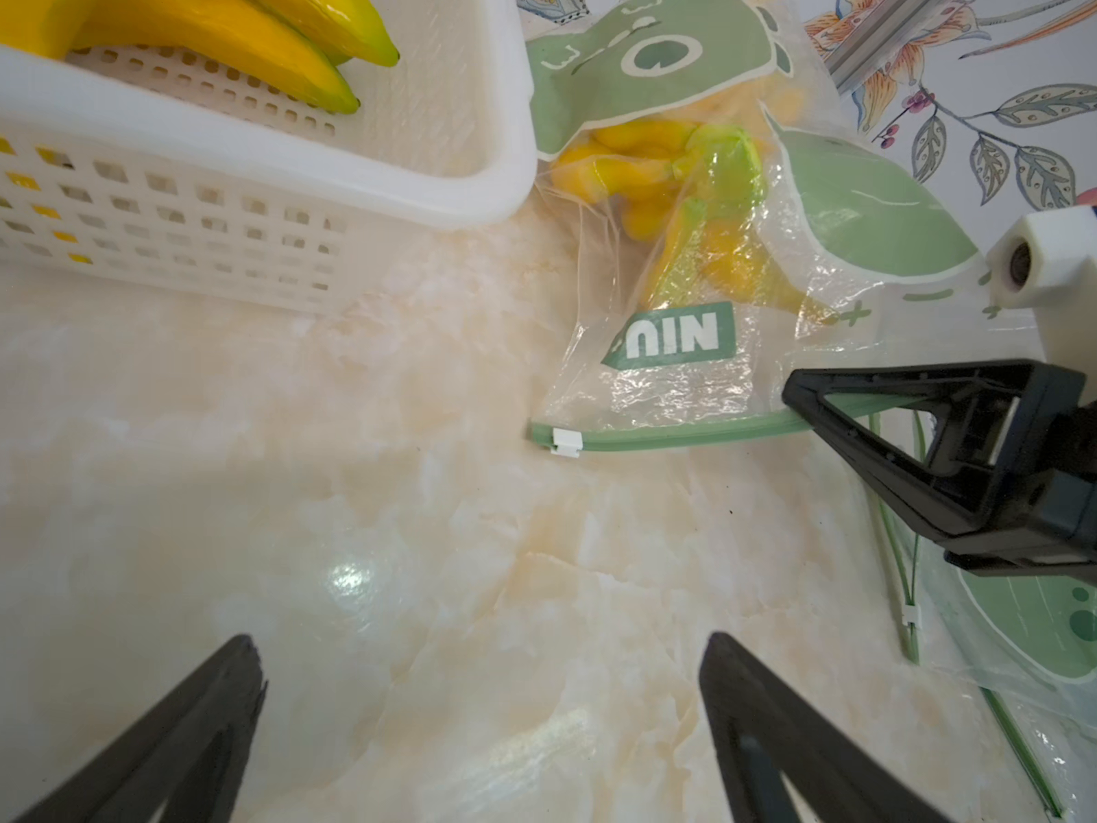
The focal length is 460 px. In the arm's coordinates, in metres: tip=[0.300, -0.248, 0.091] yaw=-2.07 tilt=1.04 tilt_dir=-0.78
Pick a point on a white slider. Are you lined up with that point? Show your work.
White slider: pixel (565, 441)
Where the gripper would land if it went straight down: (382, 666)
Error right in the picture ≈ 0.076 m
Error up in the picture ≈ 0.089 m
Picture right, in the arm's axes = (cos(yaw), sin(yaw)) = (cos(-2.07), sin(-2.07)) = (-0.479, -0.878)
Picture up, in the arm's axes = (-sin(yaw), cos(yaw)) = (0.878, -0.479)
Move = error right × picture right + error up × picture up = 0.076 × (-0.479, -0.878) + 0.089 × (0.878, -0.479) = (0.042, -0.109) m
New position = tip + move = (0.300, -0.248) + (0.042, -0.109) = (0.342, -0.357) m
Distance to move = √(0.042² + (-0.109)²) = 0.117 m
Lined up (within 0.02 m)? 0.117 ≥ 0.02, so no
